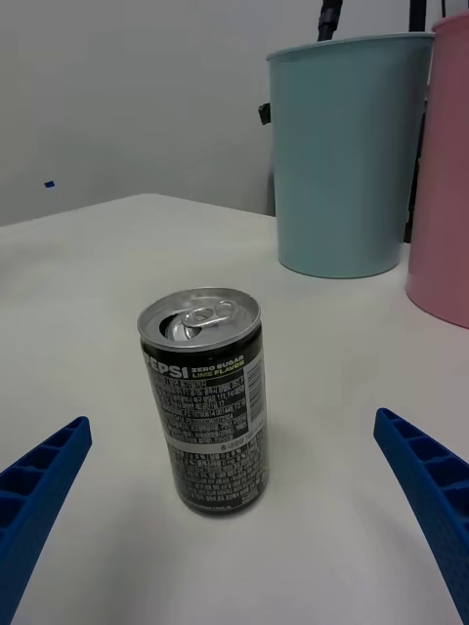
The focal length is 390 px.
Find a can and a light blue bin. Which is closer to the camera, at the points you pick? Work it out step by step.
Can: at (207, 400), depth ≈ 15.2 cm
Light blue bin: at (347, 156), depth ≈ 36.2 cm
Compare the depths: 15.2 < 36.2
Closer to the camera: can
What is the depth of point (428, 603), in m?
0.151
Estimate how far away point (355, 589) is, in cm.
15.7
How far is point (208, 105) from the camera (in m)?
1.576
